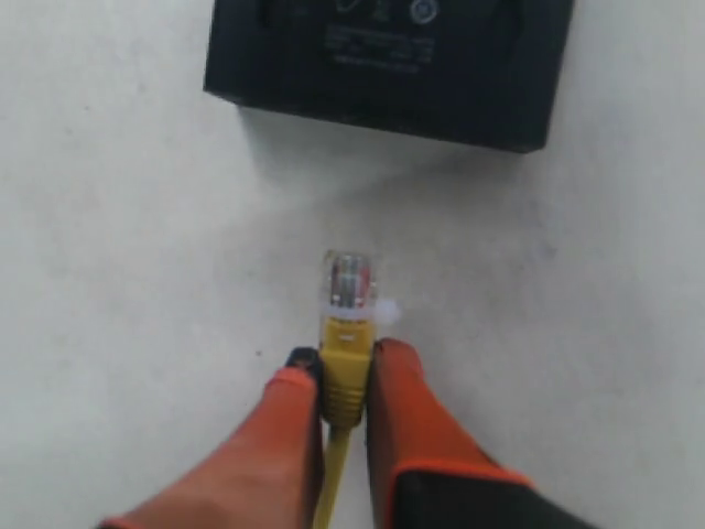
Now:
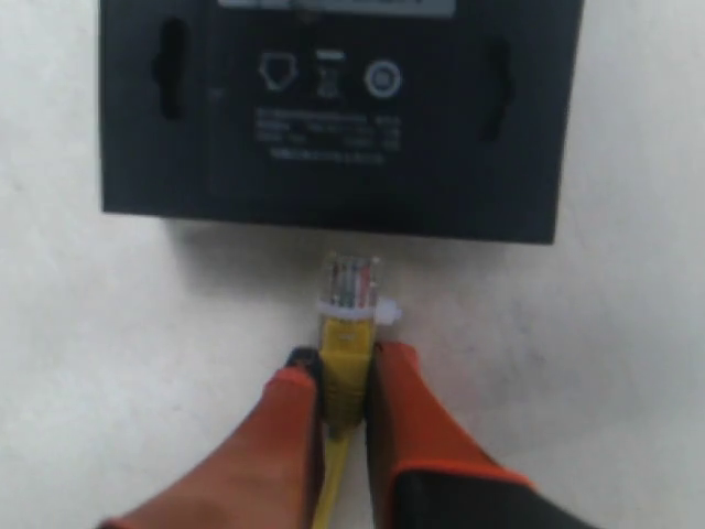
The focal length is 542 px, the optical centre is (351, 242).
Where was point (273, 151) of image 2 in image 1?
[336, 57]
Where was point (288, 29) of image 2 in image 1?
out of view
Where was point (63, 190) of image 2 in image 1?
[166, 97]
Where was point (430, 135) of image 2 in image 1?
[454, 53]
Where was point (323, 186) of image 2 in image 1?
[369, 87]
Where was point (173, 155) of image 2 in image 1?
[261, 55]
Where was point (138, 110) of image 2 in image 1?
[241, 19]
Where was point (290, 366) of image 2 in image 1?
on the gripper
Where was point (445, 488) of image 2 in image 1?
on the gripper
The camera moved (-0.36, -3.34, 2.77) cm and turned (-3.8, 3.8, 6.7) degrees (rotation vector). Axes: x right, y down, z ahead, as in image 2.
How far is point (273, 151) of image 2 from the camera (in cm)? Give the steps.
In image 1: (336, 57)
Lens distortion: small
Corrected for the turn = (336, 57) rotated by (3.8, -3.8, -6.7) degrees = (275, 20)
Shift in y = 20 - 151 = -131 px
Pixels from centre = 20 - 242 = -222 px
Depth = (focal length * move down - pixels from centre * move ahead) / shift = (542 * (-3.34) - (-222) * 2.77) / (-131) = (-1810.28 - (-614.94)) / (-131) = -1195.34 / (-131) = 9.1 cm
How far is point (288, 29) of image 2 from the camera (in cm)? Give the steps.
In image 1: out of view, so can't triangulate
Depth by eye: about 8.9 cm
